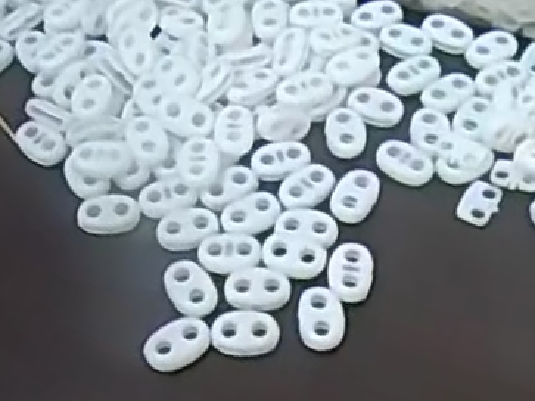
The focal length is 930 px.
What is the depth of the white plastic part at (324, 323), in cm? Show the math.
Opposite edges: (321, 287), (321, 352)
Physical size ≈ 2.2 cm
Size in the image = 352 - 287 = 65 px
Depth = focal length * physical size / size in the image = 930 * 2.2 / 65 = 31.5 cm
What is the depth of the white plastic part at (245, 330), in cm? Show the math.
Opposite edges: (210, 333), (279, 333)
Physical size ≈ 2.3 cm
Size in the image = 279 - 210 = 69 px
Depth = focal length * physical size / size in the image = 930 * 2.3 / 69 = 31.0 cm
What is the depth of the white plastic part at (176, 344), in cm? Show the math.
Opposite edges: (145, 361), (208, 327)
Physical size ≈ 2.4 cm
Size in the image = sqrt((208 - 145)^2 + (361 - 327)^2) = 72 px
Depth = focal length * physical size / size in the image = 930 * 2.4 / 72 = 31.0 cm
